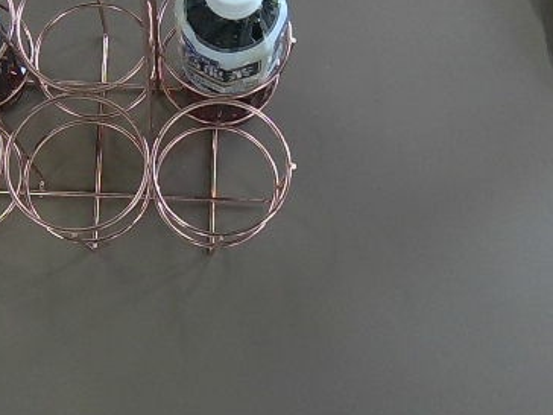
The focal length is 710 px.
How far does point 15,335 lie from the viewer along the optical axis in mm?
501

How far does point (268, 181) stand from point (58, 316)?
0.19 meters

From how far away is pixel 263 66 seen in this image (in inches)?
16.02

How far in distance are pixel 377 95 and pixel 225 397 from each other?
26.3 centimetres

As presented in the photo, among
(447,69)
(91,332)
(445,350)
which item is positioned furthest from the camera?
(447,69)

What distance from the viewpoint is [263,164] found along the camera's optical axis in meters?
0.55

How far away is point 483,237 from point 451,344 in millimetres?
87

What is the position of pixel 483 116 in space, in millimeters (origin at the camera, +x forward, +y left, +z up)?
(581, -166, 74)

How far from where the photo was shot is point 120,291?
51.7 cm

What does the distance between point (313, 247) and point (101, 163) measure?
0.572 feet

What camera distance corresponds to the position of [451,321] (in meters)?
0.55

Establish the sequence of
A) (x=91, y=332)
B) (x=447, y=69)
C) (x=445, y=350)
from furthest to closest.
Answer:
(x=447, y=69) → (x=445, y=350) → (x=91, y=332)

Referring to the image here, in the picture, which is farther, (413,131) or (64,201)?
(413,131)

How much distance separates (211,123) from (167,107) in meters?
0.05

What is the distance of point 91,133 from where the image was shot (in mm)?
535

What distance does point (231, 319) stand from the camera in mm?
525

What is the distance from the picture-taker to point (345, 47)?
1.885 feet

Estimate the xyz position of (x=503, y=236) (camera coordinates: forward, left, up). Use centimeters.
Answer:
(56.7, -17.7, -2.2)

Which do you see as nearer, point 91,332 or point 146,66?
point 91,332

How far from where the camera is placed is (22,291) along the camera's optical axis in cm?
50.6

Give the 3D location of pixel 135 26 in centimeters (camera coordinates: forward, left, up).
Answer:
(55.6, 11.2, 14.5)

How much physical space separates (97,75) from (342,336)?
276 mm
